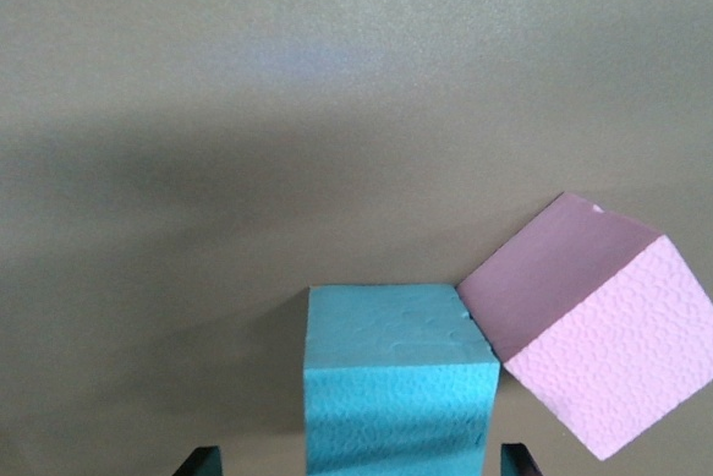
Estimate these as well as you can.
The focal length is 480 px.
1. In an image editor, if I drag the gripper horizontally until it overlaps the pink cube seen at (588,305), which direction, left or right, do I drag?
Right
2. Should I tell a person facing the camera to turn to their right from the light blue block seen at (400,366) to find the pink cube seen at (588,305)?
No
